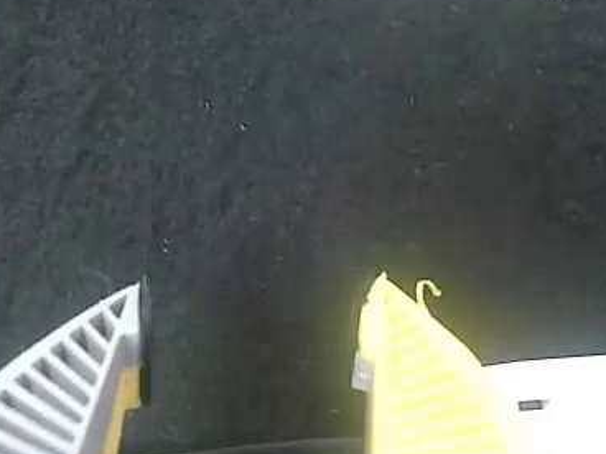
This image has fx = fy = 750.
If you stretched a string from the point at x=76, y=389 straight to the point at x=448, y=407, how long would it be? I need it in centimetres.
The estimated distance from the point at x=448, y=407 to the point at x=76, y=389 is 4.9 cm.
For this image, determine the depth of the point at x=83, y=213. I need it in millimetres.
From the lens, the point at x=83, y=213 is about 169 mm away.
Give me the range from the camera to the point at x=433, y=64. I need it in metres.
The point at x=433, y=64 is at a depth of 0.197 m.
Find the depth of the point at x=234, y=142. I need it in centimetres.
The point at x=234, y=142 has a depth from the camera of 18.1 cm.
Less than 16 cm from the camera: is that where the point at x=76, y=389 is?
yes
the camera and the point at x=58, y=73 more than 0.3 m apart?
no
